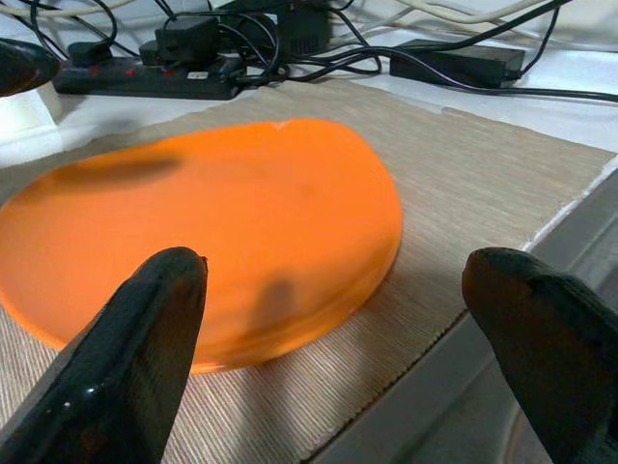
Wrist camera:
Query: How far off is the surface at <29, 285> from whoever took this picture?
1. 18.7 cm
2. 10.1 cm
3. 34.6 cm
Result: 1.
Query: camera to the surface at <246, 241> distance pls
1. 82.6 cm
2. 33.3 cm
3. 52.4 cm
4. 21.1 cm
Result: 4.
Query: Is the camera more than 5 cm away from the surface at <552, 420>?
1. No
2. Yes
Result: 2.
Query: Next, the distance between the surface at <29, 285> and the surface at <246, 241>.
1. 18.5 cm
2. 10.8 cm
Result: 2.
